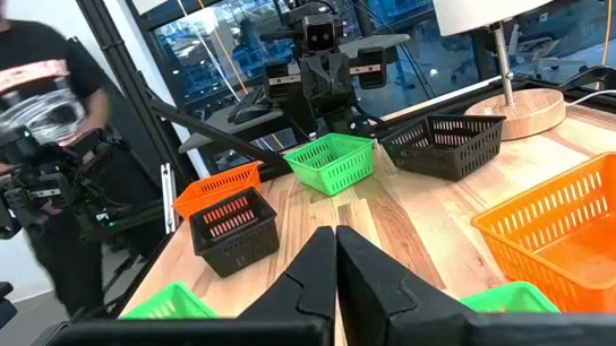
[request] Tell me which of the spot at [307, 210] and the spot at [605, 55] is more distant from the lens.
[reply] the spot at [605, 55]
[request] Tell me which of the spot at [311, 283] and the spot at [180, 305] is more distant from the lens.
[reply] the spot at [180, 305]
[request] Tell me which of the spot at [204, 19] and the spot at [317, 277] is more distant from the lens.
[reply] the spot at [204, 19]
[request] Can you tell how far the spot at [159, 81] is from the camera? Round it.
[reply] ~3.60 meters
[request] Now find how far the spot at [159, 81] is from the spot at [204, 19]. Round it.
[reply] ~0.75 meters
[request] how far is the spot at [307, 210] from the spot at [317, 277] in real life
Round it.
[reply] ~0.51 meters
